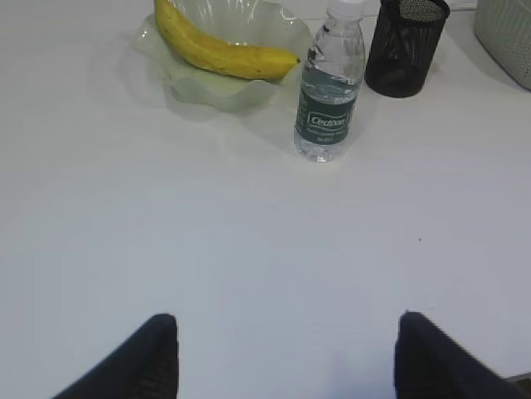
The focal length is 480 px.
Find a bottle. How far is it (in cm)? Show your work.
Position in the image: (335, 58)
Opposite edges: (302, 73), (359, 85)
Size in pixels = sqrt((359 - 302)**2 + (85 - 73)**2) = 58 px
True size ~ 5.7 cm
Distance from the camera = focal length * true size / size in pixels = 480 * 5.7 / 58 = 47.2 cm
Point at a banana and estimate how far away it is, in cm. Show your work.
Position in the image: (209, 53)
Opposite edges: (155, 21), (283, 76)
Size in pixels = sqrt((283 - 155)**2 + (76 - 21)**2) = 139 px
True size ~ 17.2 cm
Distance from the camera = focal length * true size / size in pixels = 480 * 17.2 / 139 = 59.4 cm
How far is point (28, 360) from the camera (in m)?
0.38
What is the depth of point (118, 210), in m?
0.48
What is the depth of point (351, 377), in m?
0.39
